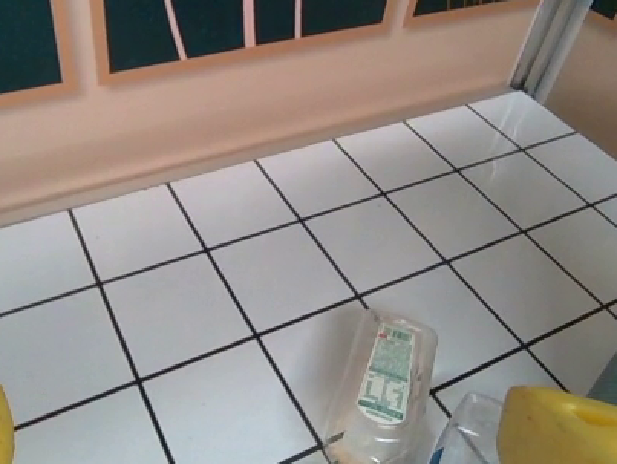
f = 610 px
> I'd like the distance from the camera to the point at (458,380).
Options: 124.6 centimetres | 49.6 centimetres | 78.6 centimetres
49.6 centimetres
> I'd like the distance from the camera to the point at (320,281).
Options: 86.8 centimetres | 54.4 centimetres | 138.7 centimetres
54.4 centimetres
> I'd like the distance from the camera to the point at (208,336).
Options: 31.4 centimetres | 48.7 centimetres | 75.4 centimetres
48.7 centimetres
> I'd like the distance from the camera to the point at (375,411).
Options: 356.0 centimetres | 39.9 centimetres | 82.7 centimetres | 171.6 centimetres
39.9 centimetres
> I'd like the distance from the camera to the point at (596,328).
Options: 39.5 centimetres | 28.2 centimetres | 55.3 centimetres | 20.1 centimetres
55.3 centimetres
